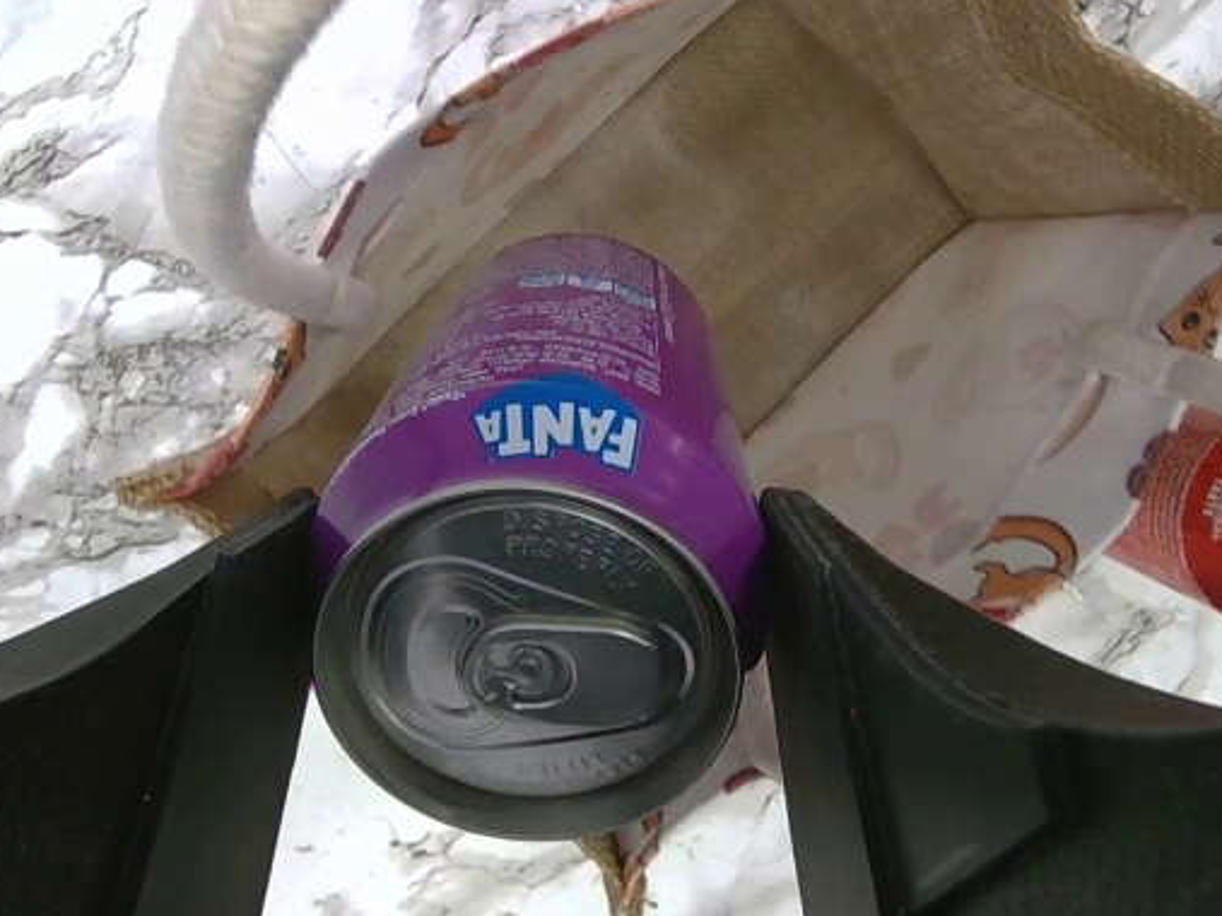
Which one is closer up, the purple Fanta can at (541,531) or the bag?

purple Fanta can

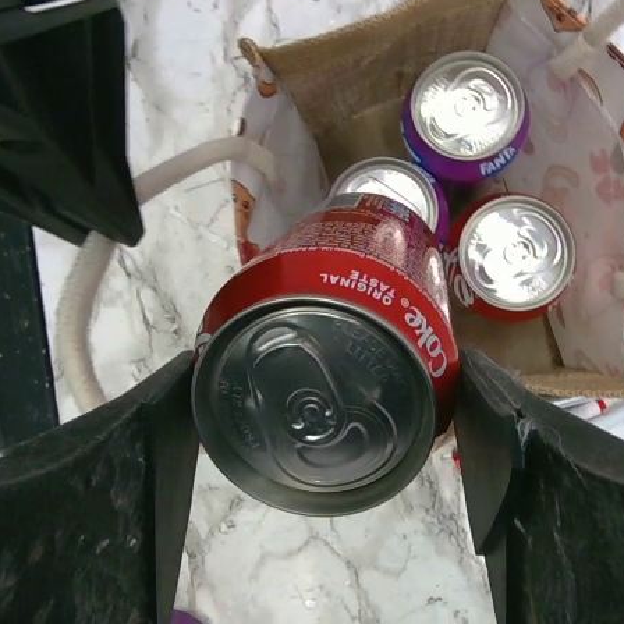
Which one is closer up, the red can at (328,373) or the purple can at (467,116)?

red can

